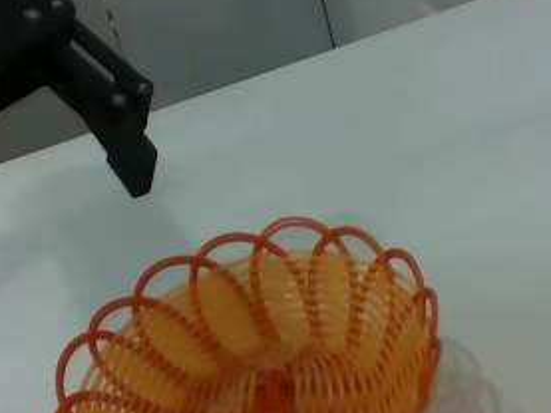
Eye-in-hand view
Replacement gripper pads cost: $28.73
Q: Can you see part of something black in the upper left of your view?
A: Yes, a black part reaches in from the upper left.
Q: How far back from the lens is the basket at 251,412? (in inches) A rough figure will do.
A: 18 inches
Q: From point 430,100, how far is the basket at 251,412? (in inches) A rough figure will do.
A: 12 inches
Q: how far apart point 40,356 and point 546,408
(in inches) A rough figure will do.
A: 9 inches
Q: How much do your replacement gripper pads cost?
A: They cost $28.73.
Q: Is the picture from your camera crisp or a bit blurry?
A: It is a bit blurry, with soft edges and little fine detail.
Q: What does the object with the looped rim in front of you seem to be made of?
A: Woven wicker or plastic strands
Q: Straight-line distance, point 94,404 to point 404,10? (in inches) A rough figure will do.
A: 49 inches
